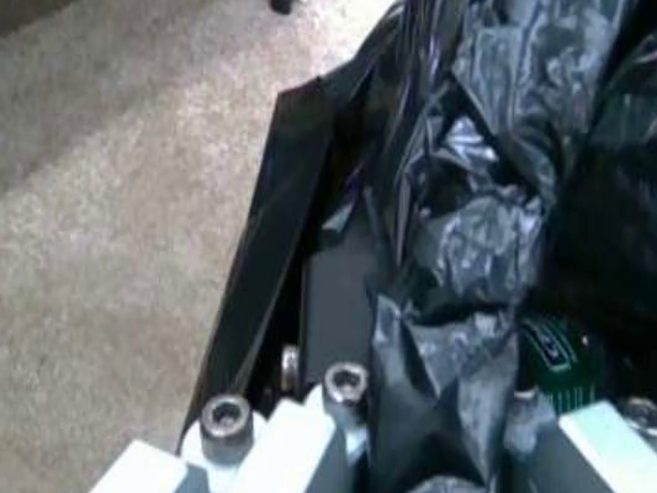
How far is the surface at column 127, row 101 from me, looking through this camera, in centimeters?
~55.1 centimeters
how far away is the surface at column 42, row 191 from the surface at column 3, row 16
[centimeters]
~16.8 centimeters
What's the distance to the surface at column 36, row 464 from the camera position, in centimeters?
~38.5 centimeters
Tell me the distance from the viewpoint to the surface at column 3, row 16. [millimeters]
~559 millimeters
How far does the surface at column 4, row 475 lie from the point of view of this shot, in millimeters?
~377 millimeters
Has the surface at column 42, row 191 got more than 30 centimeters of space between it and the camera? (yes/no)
Yes
